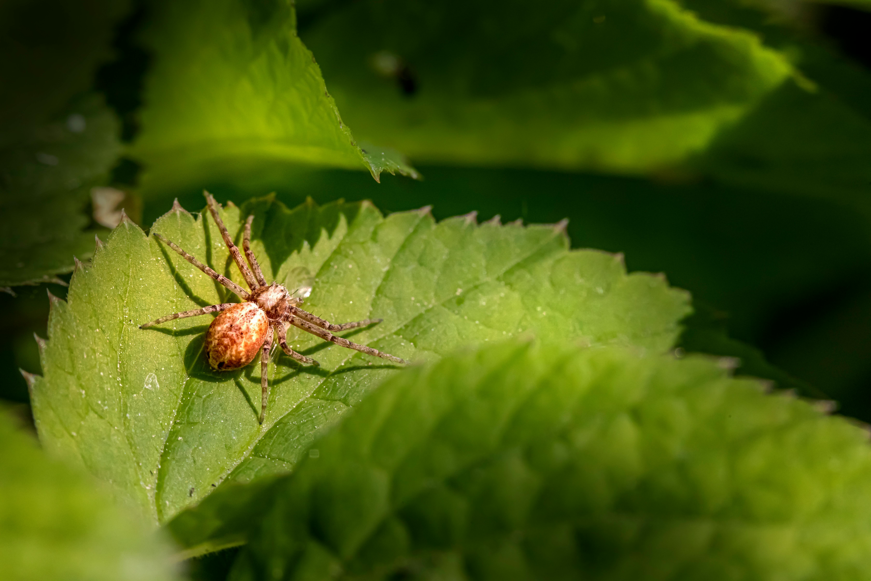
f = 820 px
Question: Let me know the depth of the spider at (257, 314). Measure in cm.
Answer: 5.9

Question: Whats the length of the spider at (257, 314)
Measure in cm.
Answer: 1.9

